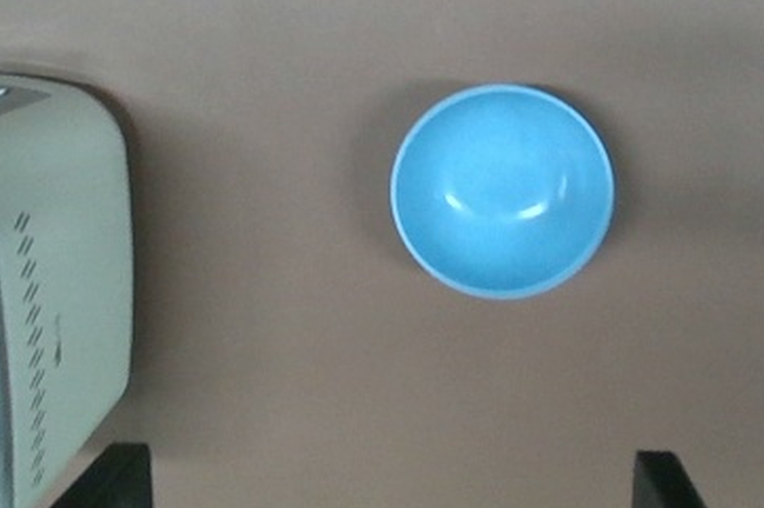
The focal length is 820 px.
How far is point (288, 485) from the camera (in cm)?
63.2
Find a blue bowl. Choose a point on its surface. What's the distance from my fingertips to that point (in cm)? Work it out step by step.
Where the fingertips would meet: at (394, 495), depth ~ 16.4 cm
Blue bowl: at (503, 176), depth ~ 53.8 cm
Forward = object depth - fingertip depth = 53.8 - 16.4 = 37.4 cm
Right of the fingertips ~ 4.8 cm
Down from the fingertips ~ -6.9 cm
Distance = sqrt(forward**2 + right**2 + down**2) = sqrt(37.4**2 + 4.8**2 + (-6.9)**2) = 38.3 cm
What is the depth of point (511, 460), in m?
0.614
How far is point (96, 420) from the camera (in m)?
0.541
